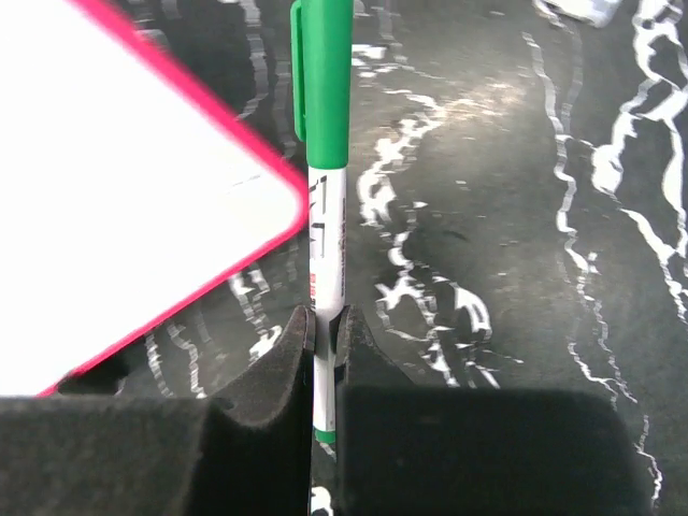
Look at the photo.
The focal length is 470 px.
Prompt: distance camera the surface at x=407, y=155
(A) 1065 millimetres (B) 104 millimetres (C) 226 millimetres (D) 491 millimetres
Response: C

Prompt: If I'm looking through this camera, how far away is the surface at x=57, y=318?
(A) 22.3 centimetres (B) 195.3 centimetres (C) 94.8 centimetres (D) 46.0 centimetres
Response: A

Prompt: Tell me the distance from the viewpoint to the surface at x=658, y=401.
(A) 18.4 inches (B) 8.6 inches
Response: B

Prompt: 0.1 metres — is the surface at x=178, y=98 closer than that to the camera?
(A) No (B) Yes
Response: A

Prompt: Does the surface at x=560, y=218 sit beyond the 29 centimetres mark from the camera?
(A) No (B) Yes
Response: A

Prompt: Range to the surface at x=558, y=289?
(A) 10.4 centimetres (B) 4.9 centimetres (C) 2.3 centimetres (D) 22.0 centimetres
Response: D

